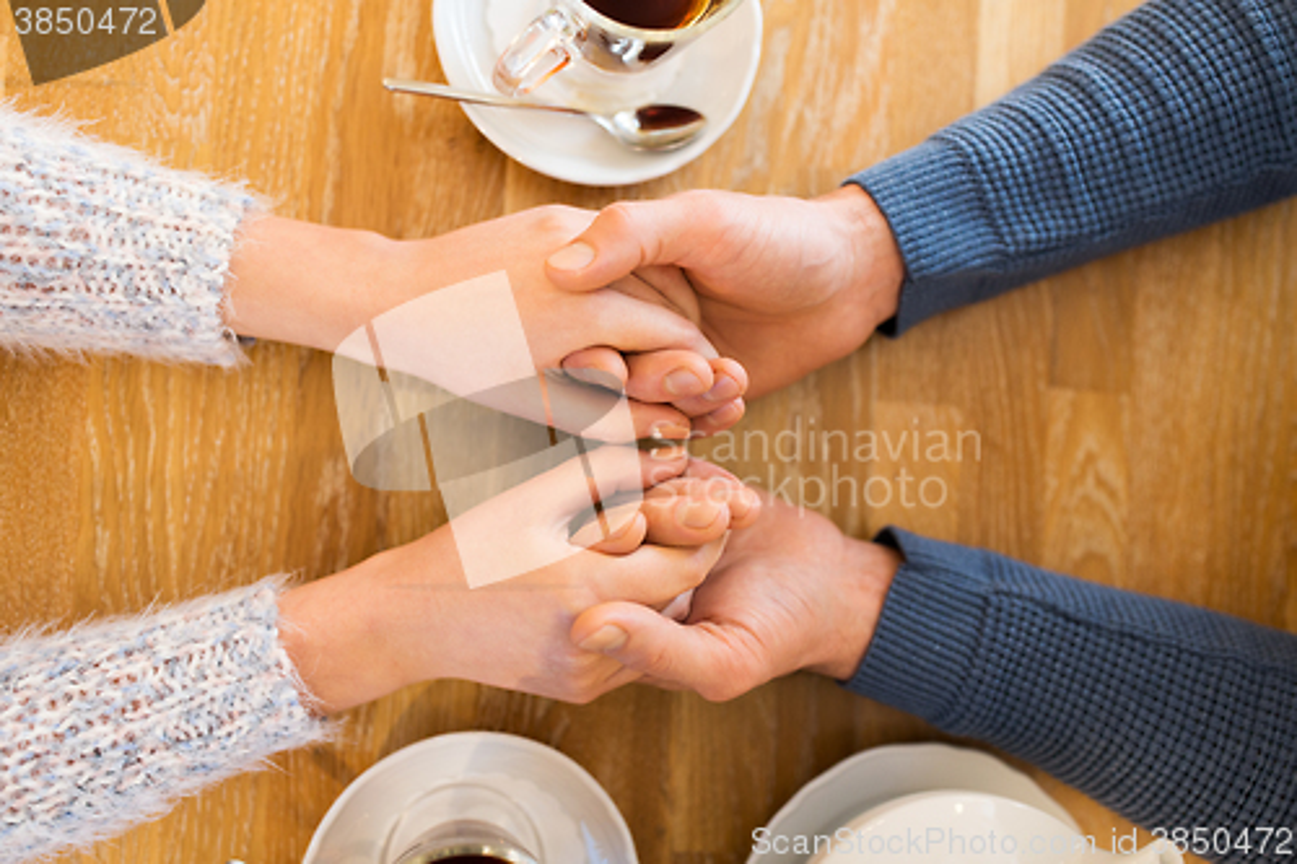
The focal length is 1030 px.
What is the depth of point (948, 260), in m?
0.454
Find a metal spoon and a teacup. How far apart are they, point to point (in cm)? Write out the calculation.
Metal spoon: pixel (616, 125), depth ≈ 43.9 cm
Teacup: pixel (974, 836), depth ≈ 39.9 cm
Difference in the image plane ≈ 32.0 cm
Depth difference = 43.9 − 39.9 = 4.0 cm
Straight-line distance = √(difference in the image plane² + depth difference²) = √(32.0² + 4.0²) = 32.2 cm
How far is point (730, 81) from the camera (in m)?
0.448
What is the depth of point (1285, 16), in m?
0.449
